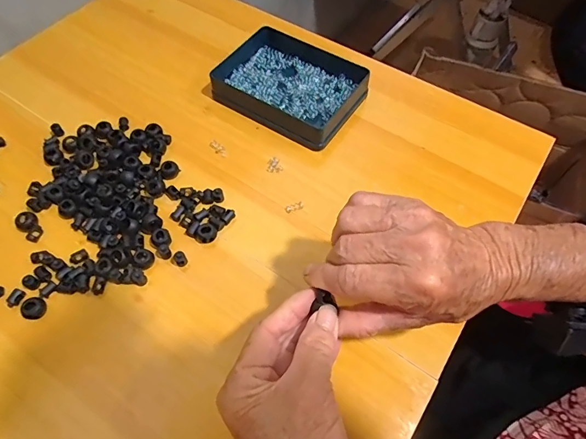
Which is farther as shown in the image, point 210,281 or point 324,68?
point 324,68

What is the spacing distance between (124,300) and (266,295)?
0.119 metres

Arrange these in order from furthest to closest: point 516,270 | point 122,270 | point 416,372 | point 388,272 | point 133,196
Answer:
point 133,196, point 122,270, point 416,372, point 516,270, point 388,272

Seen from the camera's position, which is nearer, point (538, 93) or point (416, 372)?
point (416, 372)

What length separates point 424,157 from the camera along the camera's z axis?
1.379ft

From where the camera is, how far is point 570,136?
0.874m

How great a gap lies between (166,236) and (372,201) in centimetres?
19.5

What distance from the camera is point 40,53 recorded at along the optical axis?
19.87 inches

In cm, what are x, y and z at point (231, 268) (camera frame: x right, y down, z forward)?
(-5.4, 4.3, 35.6)

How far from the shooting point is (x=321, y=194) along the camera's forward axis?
0.395 metres

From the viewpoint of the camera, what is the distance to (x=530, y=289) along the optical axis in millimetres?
269

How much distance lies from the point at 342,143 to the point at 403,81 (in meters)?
0.123

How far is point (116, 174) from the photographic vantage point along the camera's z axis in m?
0.393

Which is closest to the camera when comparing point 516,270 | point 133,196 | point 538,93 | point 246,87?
point 516,270

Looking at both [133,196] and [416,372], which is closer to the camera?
[416,372]

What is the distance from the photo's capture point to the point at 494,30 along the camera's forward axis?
96.2 cm

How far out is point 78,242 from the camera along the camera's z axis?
0.366 meters

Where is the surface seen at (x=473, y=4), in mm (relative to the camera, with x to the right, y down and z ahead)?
(616, -734, 1384)

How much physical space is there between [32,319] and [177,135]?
22.0cm

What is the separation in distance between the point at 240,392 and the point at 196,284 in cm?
13.8

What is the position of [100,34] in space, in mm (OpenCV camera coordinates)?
(-249, -240, 525)

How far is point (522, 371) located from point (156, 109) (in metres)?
0.443

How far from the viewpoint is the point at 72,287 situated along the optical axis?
342 millimetres
